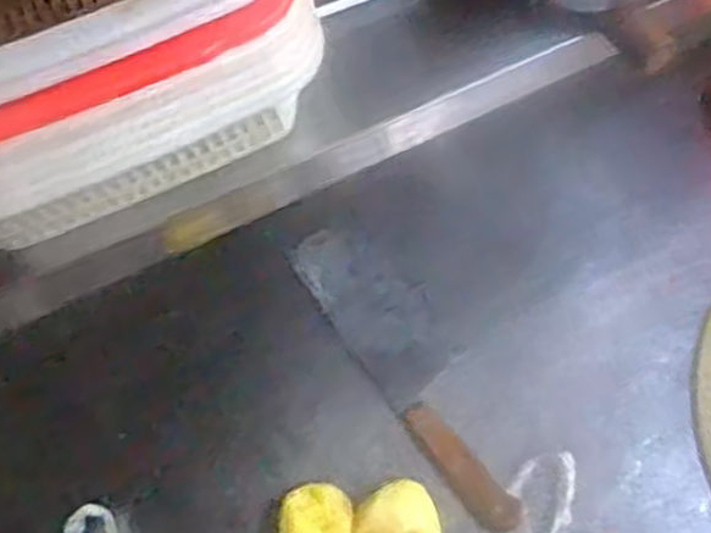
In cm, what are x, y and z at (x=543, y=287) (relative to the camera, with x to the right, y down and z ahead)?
(16.5, 1.9, 76.6)

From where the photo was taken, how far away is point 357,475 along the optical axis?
733 millimetres

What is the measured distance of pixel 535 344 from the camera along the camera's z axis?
0.755m

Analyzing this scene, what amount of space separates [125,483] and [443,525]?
0.785 ft

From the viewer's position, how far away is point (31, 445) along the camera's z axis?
2.497 ft

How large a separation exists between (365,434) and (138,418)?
17.2cm

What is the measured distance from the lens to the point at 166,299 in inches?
30.77

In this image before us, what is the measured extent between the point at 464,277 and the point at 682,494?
0.825 ft

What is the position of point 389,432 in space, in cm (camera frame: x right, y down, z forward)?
(3.3, 13.1, 74.6)

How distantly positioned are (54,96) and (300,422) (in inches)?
16.29

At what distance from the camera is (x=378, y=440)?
0.744 m

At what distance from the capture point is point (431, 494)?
720 millimetres

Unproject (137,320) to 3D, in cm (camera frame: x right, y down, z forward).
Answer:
(-16.5, 3.9, 77.9)

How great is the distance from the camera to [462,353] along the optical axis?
0.761 metres

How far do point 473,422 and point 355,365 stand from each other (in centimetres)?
10.8

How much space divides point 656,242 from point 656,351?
0.097 meters

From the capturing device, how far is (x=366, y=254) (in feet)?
2.611

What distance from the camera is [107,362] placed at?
769 mm
